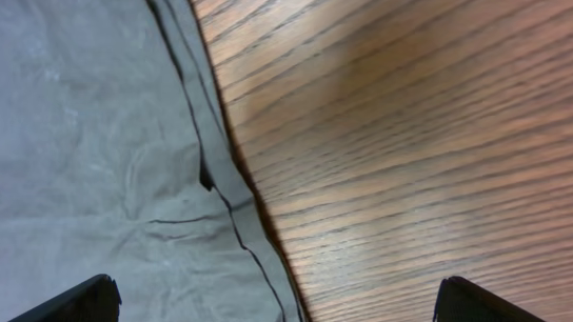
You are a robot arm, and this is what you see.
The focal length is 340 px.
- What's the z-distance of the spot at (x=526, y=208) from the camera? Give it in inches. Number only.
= 6.9
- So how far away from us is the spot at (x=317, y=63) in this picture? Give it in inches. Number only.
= 6.3
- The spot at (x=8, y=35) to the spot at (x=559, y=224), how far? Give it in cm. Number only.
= 30.2
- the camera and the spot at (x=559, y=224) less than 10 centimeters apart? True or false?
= False.
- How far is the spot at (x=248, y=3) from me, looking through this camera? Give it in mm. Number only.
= 154
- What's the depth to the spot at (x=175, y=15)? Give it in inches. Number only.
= 6.3
